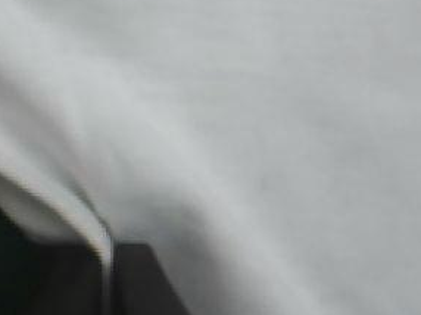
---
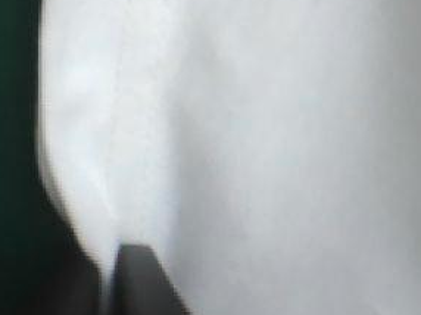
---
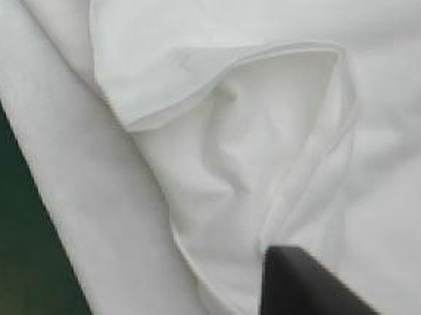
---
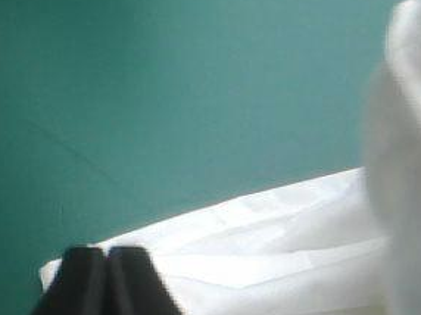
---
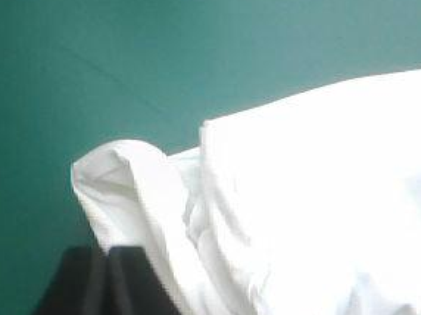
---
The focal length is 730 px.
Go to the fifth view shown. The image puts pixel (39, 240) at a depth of 45 cm.
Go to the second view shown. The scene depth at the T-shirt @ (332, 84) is 12 cm.
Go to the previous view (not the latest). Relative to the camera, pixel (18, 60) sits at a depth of 48 cm.
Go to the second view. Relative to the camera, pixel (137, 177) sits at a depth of 12 cm.
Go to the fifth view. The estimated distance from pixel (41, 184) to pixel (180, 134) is 10 cm.
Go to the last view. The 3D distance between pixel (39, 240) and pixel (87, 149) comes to 7 cm.
